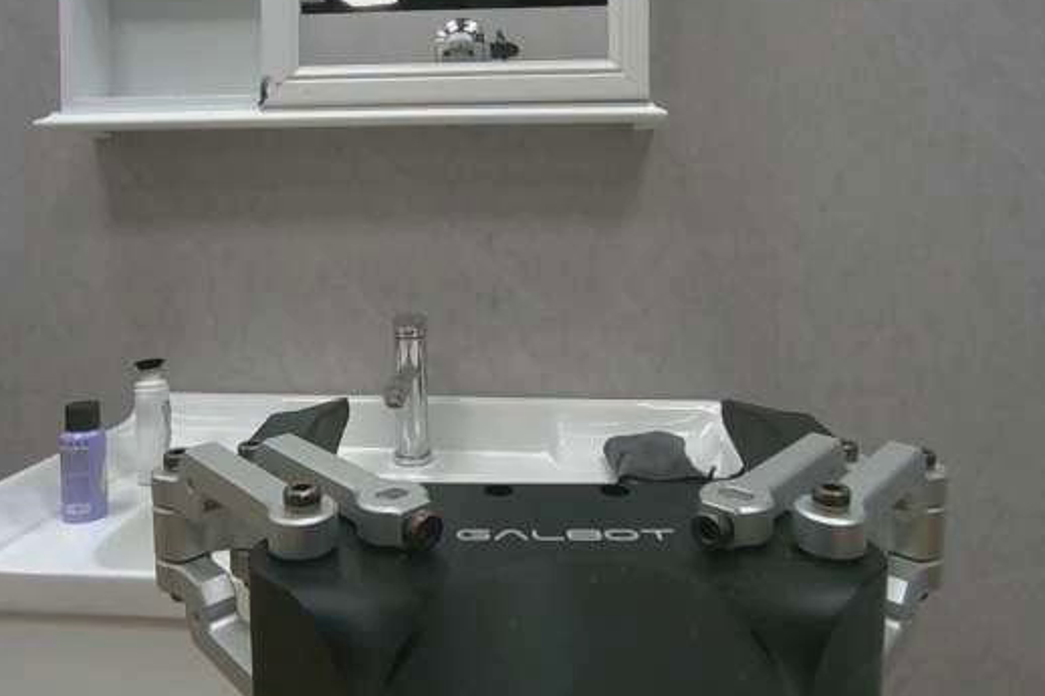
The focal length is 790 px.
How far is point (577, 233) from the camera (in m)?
1.078
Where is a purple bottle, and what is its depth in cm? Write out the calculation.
Pixel: (85, 501)
Edges: (82, 402), (82, 521)
Apparent size = 521 - 402 = 119 px
Physical size ≈ 12.6 cm
Depth = focal length * physical size / apparent size = 790 * 12.6 / 119 = 83.6 cm
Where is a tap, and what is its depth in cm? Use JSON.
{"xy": [408, 388], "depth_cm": 94.1}
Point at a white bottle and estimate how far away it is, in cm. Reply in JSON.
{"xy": [152, 408], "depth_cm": 93.5}
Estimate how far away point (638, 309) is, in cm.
107.6
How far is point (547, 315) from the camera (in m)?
1.085
